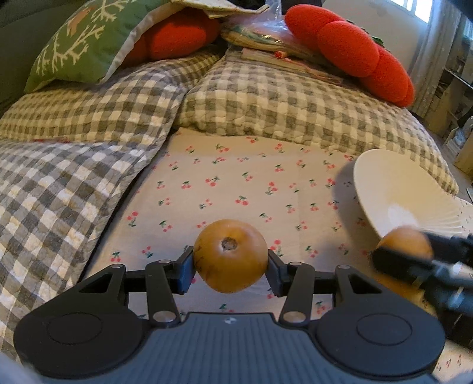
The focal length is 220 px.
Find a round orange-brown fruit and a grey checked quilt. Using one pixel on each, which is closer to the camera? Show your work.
Round orange-brown fruit: at (230, 252), depth ≈ 11.9 cm
Grey checked quilt: at (239, 97), depth ≈ 29.1 cm
Compare the depths: 11.9 < 29.1
Closer to the camera: round orange-brown fruit
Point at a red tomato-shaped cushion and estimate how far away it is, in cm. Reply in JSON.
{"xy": [342, 42], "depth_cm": 28.4}
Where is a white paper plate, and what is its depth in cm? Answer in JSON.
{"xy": [396, 192], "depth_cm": 25.4}
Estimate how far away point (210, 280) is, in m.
0.121
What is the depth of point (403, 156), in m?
0.261
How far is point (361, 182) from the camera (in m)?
0.226
